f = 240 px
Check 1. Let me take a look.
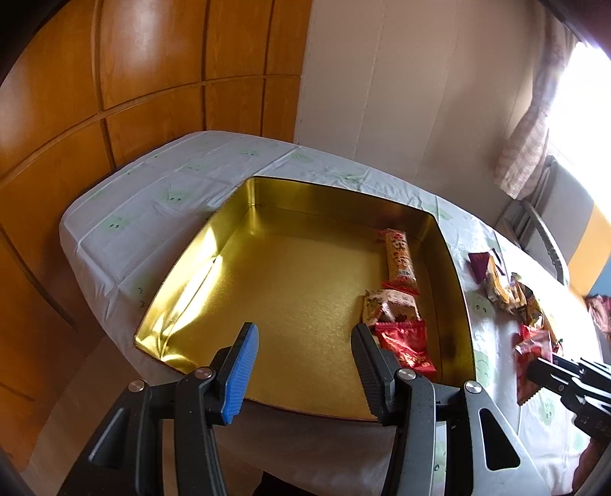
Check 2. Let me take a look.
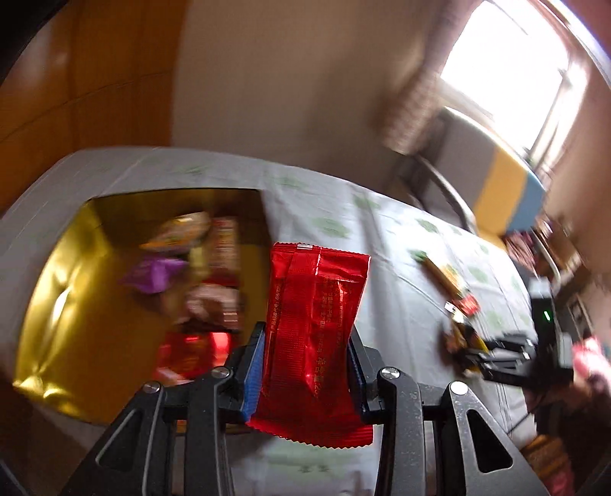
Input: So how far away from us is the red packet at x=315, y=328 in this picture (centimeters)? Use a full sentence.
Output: The distance between the lens and the red packet at x=315, y=328 is 10.2 cm.
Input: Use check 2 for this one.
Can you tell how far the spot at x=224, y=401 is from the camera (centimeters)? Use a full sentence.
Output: The z-distance from the camera to the spot at x=224, y=401 is 6.6 cm.
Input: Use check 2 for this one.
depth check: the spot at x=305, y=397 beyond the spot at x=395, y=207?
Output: No.
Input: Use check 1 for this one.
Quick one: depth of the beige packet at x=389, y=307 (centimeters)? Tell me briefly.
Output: The depth of the beige packet at x=389, y=307 is 22.0 cm.
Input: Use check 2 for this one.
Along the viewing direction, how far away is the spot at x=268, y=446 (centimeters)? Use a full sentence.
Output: The picture puts the spot at x=268, y=446 at a depth of 15.2 cm.
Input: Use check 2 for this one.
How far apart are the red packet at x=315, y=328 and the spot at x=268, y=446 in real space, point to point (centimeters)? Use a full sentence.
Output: The Euclidean distance from the red packet at x=315, y=328 to the spot at x=268, y=446 measures 13.6 cm.
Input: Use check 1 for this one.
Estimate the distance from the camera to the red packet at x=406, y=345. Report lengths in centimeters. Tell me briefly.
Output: The depth of the red packet at x=406, y=345 is 19.4 cm.
